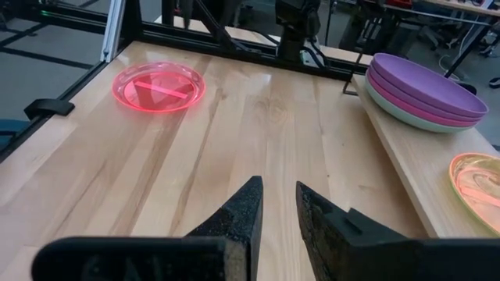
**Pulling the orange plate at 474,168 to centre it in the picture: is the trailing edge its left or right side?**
Right

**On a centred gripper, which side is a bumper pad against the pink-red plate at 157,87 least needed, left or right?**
Right

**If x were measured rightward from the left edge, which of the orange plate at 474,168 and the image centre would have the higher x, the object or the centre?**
The object

